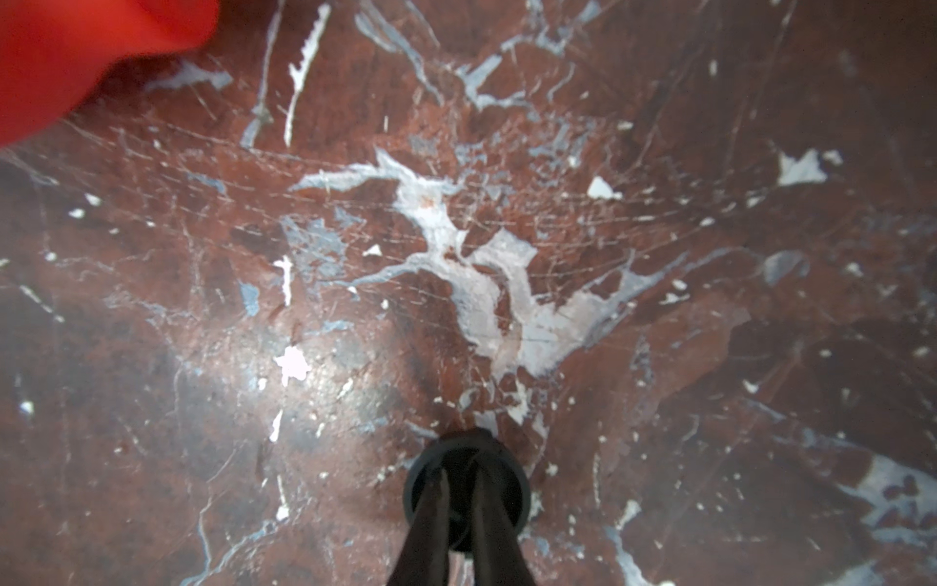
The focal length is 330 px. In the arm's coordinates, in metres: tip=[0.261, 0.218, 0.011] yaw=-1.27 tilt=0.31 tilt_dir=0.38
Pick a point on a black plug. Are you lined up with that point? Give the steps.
Black plug: pixel (520, 489)
Going straight down, the gripper lands at: (459, 480)
Error right in the image: about 0.018 m
Error up in the image: about 0.000 m
Image right, in the arm's axes = (cos(yaw), sin(yaw)) = (cos(-1.27), sin(-1.27)) = (0.296, -0.955)
Image up, in the arm's axes = (-sin(yaw), cos(yaw)) = (0.955, 0.296)
Move = error right * image right + error up * image up = 0.018 * (0.296, -0.955) + 0.000 * (0.955, 0.296) = (0.005, -0.017) m
Goal = tip + move = (0.261, 0.218) + (0.005, -0.017) = (0.266, 0.201) m
Length of the move = sqrt(0.005^2 + (-0.017)^2) = 0.018 m
Lined up (within 0.02 m)? 0.018 < 0.02, so yes
